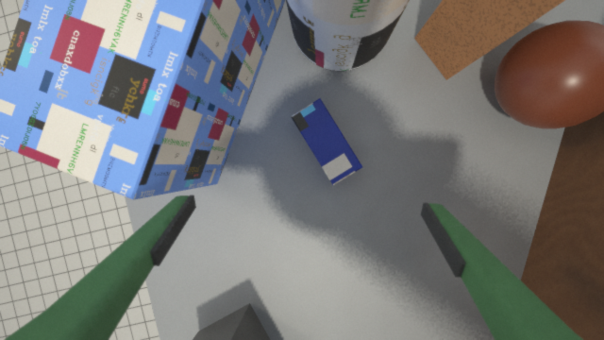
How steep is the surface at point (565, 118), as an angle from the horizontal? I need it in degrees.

around 64 degrees

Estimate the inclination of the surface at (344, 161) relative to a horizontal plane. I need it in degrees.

around 0 degrees

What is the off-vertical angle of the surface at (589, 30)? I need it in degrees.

around 56 degrees

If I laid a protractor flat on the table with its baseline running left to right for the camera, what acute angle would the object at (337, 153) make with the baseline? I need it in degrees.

around 58 degrees

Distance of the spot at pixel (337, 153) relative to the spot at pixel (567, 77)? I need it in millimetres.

around 119 mm

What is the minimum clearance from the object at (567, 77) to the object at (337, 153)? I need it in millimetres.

around 87 mm

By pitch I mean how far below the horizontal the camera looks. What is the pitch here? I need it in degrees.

around 86 degrees

